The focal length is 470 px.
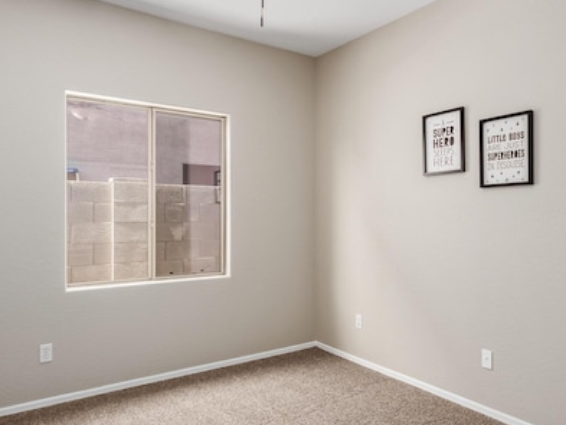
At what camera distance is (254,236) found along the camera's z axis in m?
3.94

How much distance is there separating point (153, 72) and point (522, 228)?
2699 mm

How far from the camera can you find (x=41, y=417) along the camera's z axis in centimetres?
289

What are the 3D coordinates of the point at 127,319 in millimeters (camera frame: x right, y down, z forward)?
(-1087, 749, 3345)

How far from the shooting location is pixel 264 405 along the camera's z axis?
9.86 feet

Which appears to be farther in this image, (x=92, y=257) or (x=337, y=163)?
(x=337, y=163)

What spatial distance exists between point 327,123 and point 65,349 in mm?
2670

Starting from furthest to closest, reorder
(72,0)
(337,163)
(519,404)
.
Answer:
1. (337,163)
2. (72,0)
3. (519,404)

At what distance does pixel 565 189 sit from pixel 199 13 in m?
2.68

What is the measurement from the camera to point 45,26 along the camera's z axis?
9.98ft

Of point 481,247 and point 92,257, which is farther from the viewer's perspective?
point 92,257

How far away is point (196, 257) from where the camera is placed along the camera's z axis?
381 centimetres

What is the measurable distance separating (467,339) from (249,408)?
1448mm

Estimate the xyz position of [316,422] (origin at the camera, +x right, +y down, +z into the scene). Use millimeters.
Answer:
(198, 1237, 2743)

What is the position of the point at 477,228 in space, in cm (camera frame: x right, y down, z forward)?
(122, 10, 286)

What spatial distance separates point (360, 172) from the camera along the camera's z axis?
3.78m

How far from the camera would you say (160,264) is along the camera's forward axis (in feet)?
11.9

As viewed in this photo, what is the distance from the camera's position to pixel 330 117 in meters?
4.09

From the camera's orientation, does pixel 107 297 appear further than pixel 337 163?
No

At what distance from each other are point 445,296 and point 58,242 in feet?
8.38

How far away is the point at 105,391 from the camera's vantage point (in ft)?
10.7

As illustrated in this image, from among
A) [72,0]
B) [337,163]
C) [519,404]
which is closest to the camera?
[519,404]

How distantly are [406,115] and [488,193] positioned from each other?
0.89m
